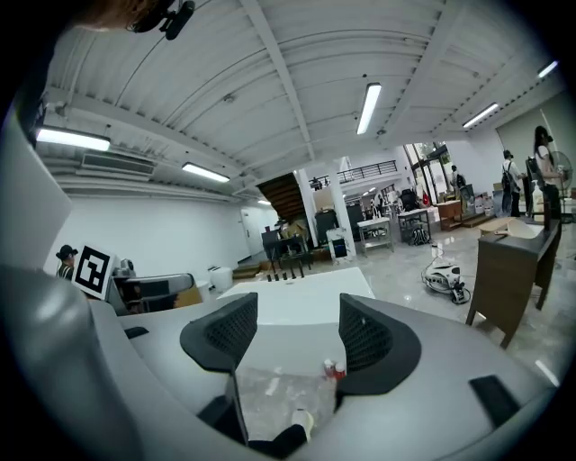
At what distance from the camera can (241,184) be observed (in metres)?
4.050

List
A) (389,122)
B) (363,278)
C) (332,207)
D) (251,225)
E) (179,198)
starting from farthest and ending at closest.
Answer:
1. (251,225)
2. (332,207)
3. (179,198)
4. (389,122)
5. (363,278)

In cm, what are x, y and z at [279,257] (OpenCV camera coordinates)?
(-41.0, 78.4, 371.6)

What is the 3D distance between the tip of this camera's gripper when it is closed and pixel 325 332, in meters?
0.827

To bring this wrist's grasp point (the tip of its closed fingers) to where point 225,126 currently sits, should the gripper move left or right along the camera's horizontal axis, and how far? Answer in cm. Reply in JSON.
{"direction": "left", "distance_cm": 107.0}

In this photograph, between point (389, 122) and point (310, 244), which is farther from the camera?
point (310, 244)

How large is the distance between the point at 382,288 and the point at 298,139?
3.154 meters

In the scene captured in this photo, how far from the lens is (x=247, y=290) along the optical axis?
57.66 inches

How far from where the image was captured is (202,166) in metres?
2.517

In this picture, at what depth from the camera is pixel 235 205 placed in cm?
511.5

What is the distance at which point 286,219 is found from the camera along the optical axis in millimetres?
5852

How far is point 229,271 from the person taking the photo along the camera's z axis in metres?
3.336

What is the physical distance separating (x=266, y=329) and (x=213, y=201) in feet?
14.478

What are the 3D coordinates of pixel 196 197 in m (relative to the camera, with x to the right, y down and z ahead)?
(-2.733, -0.902, 3.284)

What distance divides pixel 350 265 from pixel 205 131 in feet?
12.155

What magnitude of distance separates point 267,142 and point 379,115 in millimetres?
2377

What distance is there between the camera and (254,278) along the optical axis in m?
3.496

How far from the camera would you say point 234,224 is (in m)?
4.851

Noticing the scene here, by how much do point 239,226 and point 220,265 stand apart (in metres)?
1.837

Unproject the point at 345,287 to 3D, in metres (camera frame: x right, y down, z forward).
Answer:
(0.407, 0.464, 1.005)

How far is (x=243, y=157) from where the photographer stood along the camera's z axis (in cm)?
275.8

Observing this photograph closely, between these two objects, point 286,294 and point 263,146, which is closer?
point 286,294

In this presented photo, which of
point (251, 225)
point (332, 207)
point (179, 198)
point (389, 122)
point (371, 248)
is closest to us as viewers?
point (389, 122)

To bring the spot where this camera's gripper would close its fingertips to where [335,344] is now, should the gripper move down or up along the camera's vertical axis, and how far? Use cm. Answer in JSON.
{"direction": "down", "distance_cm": 65.9}

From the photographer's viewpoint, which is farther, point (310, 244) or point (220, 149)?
point (310, 244)

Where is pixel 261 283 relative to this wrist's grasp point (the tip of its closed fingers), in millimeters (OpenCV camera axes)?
(-384, 585, 1432)

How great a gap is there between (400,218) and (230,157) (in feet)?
14.060
